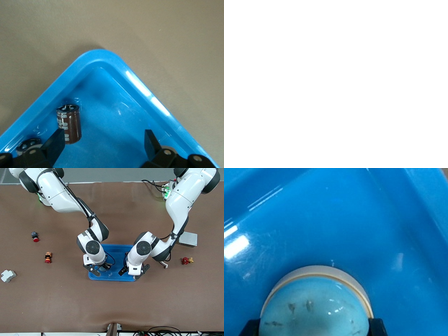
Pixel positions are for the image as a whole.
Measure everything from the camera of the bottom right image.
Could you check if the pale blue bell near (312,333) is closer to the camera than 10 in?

Yes.

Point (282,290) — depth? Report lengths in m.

0.146 m.

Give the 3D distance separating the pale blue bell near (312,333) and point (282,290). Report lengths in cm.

2.8 cm.

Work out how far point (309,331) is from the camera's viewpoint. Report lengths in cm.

13.4 cm.

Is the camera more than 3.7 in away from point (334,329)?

Yes.

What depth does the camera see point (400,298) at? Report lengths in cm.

16.8 cm.

